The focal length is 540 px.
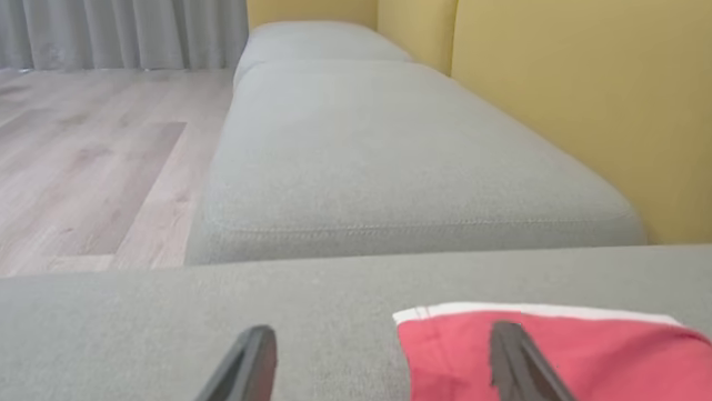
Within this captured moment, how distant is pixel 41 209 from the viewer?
4.957 ft

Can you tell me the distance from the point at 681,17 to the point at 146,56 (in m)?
3.459

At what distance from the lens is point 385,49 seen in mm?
1962

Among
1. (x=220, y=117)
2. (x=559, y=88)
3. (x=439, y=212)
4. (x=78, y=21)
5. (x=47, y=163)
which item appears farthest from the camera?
(x=78, y=21)

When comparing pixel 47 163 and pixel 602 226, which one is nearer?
pixel 602 226

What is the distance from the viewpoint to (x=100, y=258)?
1.246 meters

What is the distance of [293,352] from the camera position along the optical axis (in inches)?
12.40

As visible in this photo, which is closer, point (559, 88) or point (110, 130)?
point (559, 88)

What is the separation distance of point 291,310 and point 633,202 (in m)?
0.593

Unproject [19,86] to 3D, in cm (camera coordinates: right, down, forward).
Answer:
(-181.9, -60.9, 311.4)

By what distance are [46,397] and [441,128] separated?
0.690 m

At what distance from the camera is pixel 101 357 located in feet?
1.044

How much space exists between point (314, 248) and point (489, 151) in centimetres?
31.2

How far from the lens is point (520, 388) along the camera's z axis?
0.268 feet

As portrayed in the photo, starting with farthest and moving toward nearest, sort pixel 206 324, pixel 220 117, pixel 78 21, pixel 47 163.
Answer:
pixel 78 21
pixel 220 117
pixel 47 163
pixel 206 324

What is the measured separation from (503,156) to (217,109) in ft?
6.898

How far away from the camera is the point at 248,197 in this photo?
2.140 feet

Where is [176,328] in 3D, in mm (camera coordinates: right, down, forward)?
(-117, 83, 348)

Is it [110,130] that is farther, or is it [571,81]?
[110,130]

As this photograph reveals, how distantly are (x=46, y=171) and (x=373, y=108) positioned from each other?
130.9cm

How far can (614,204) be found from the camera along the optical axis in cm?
68.3

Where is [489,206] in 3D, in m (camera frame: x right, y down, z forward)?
(0.157, 0.007, 0.643)

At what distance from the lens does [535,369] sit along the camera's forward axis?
8.5 centimetres
